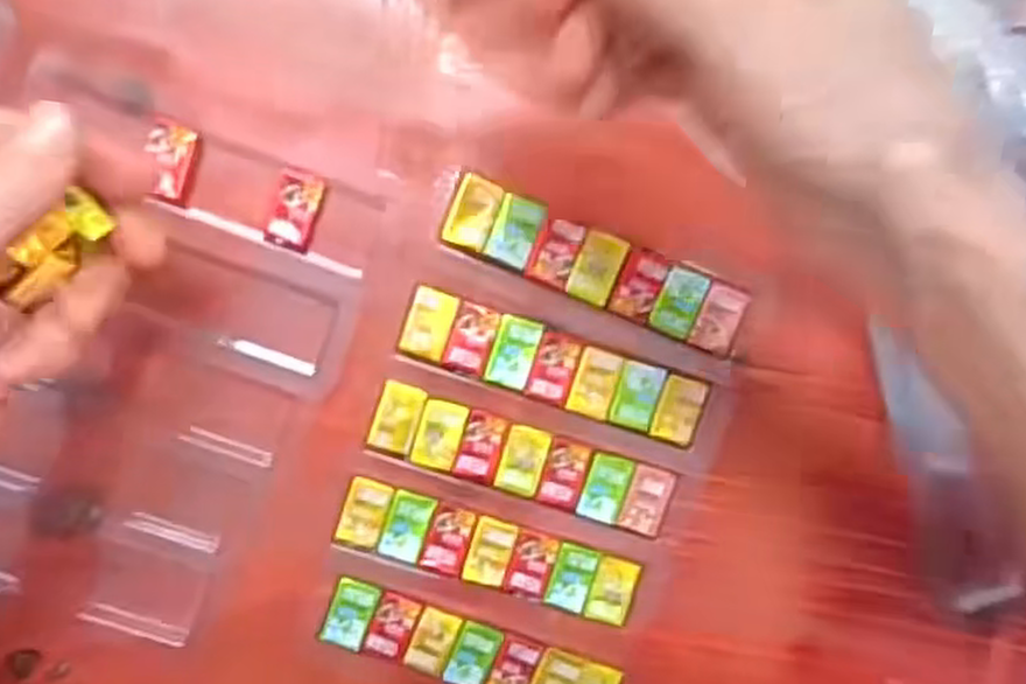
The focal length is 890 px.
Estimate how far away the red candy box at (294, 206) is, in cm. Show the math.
Edges: (307, 172), (284, 248)
Real size: about 2.9 cm
Size in the image = sqrt((307 - 284)^2 + (248 - 172)^2) = 79 px
Depth = focal length * real size / size in the image = 890 * 2.9 / 79 = 32.7 cm
